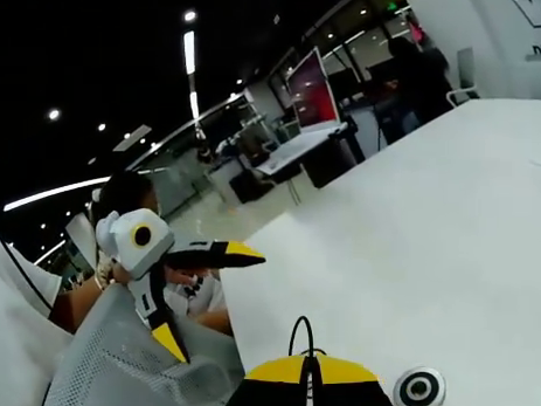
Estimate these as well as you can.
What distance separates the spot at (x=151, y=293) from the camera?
Seen from the camera, the spot at (x=151, y=293) lies at a depth of 0.25 m.
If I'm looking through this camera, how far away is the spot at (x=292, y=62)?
The range from the camera to the spot at (x=292, y=62) is 4.39 m.
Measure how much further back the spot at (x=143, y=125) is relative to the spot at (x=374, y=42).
Relative to the camera, the spot at (x=143, y=125) is deeper than the spot at (x=374, y=42) by 1.33 m.
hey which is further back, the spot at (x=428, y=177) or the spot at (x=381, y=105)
Comparing how far the spot at (x=428, y=177) and the spot at (x=381, y=105) are from the camera, the farther is the spot at (x=381, y=105).
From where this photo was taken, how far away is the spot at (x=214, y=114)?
From where the picture was taken, the spot at (x=214, y=114) is about 5.10 m away.
